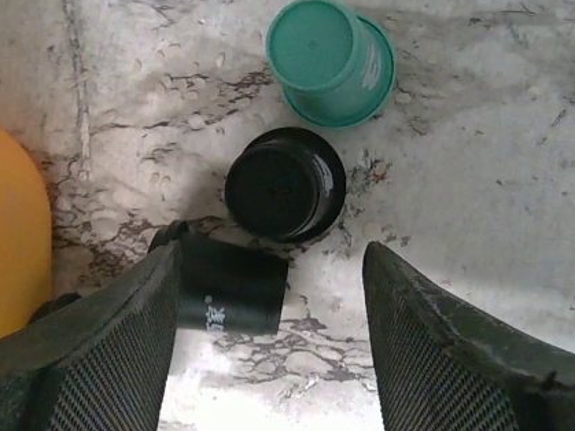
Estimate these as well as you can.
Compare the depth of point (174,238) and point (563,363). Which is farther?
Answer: Point (174,238) is the more distant one.
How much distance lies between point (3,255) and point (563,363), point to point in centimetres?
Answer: Looks like 15.0 centimetres.
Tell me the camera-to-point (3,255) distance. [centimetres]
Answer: Around 15.9 centimetres.
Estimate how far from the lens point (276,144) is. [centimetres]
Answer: Depth: 14.0 centimetres.
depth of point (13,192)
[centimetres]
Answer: It's roughly 16.8 centimetres from the lens.
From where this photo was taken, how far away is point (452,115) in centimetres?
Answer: Roughly 16.9 centimetres from the viewpoint.
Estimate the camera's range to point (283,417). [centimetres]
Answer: Point (283,417) sits about 18.6 centimetres away.
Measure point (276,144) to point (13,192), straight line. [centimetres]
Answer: Close to 8.9 centimetres.
